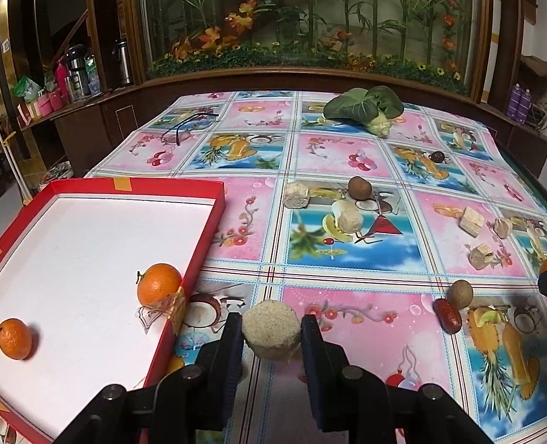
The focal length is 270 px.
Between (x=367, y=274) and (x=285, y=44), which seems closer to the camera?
(x=367, y=274)

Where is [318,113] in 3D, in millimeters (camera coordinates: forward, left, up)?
(494, -88, 215)

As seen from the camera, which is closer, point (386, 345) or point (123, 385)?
point (123, 385)

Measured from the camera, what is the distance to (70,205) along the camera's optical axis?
27.1 centimetres

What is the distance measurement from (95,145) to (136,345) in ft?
5.01

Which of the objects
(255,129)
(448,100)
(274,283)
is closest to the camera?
(274,283)

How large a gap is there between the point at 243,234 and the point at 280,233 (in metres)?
0.03

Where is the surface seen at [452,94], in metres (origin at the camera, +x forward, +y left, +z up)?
(1.045, -0.905, 0.684)

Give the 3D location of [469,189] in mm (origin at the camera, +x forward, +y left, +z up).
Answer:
(312, -280, 56)

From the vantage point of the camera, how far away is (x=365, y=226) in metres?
0.25

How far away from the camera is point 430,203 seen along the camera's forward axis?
27.8 centimetres

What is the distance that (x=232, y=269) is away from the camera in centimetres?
21.1

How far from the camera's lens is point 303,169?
329 millimetres

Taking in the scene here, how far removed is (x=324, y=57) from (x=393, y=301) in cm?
129.3

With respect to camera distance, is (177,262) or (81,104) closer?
(177,262)

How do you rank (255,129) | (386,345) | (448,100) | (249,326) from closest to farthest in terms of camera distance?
(249,326) < (386,345) < (255,129) < (448,100)

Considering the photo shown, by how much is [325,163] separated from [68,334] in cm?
33.5

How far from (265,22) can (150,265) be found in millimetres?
1301

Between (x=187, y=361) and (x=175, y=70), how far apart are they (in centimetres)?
142.8

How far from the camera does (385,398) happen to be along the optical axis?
0.06 metres

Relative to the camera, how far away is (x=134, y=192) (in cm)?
27.2

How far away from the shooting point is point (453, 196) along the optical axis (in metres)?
0.29

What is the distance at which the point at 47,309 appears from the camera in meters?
0.16
